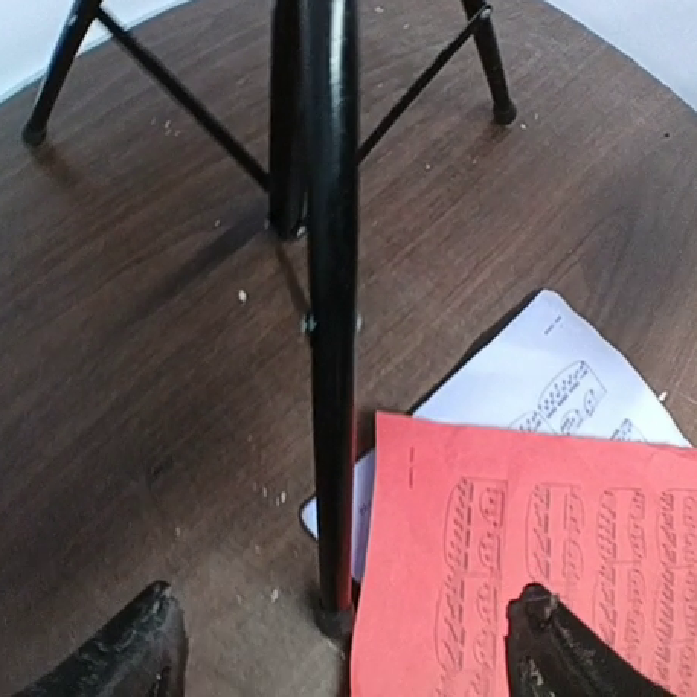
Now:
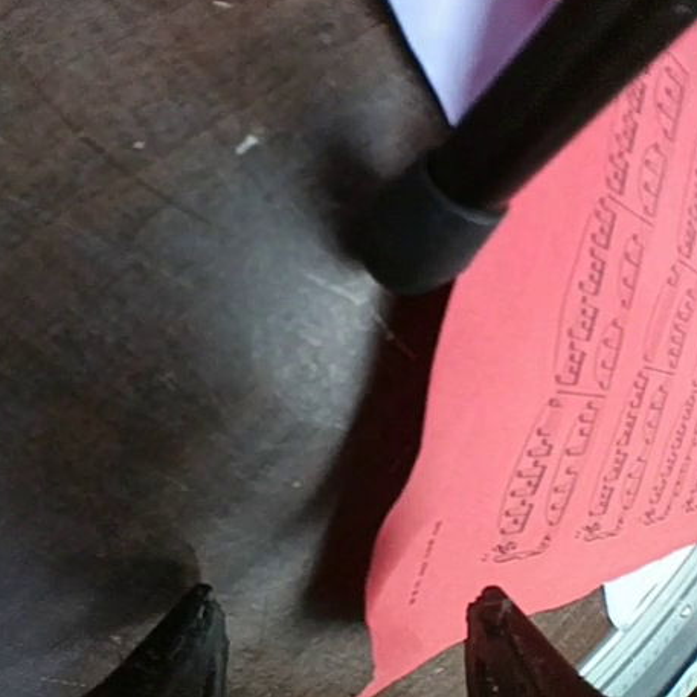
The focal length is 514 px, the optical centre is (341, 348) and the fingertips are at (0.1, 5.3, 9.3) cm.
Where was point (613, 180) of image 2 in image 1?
[456, 565]
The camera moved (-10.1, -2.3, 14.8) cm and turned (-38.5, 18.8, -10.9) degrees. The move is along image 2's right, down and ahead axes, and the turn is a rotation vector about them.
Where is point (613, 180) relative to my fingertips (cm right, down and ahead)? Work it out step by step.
Same point in image 1: (456, 565)
Lens distortion: too large to triangulate
Depth by eye ≈ 11.2 cm
Right of the camera ≈ 6.8 cm
Down from the camera ≈ -4.2 cm
Offset = (right, down, depth) − fingertips = (6.8, -4.2, 11.2) − (0.1, 5.3, 9.3) = (6.7, -9.5, 1.9) cm
Would the fingertips close on that exact spot? no
